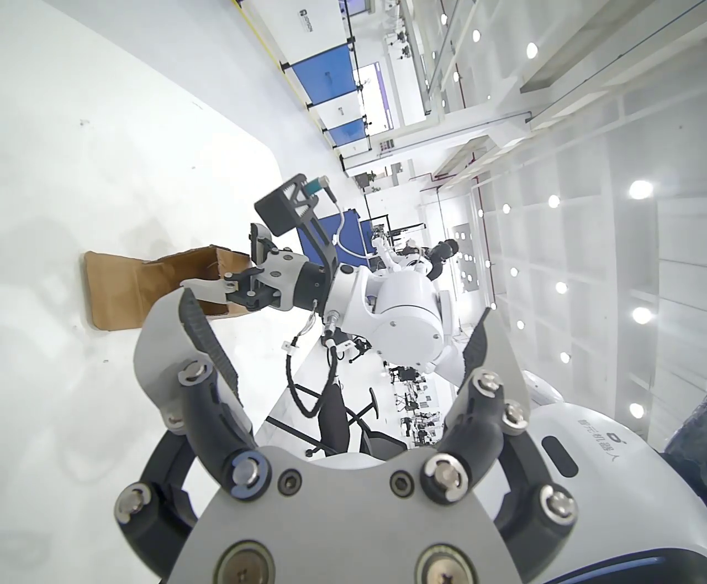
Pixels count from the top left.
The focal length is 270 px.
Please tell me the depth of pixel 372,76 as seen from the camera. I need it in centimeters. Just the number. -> 502.6
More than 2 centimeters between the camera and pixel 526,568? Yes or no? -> Yes
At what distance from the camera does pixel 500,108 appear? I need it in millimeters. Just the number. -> 4381
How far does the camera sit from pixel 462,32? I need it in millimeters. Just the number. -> 4409
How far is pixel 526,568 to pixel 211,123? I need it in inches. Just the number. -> 26.7
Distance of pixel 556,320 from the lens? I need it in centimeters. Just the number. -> 499.6
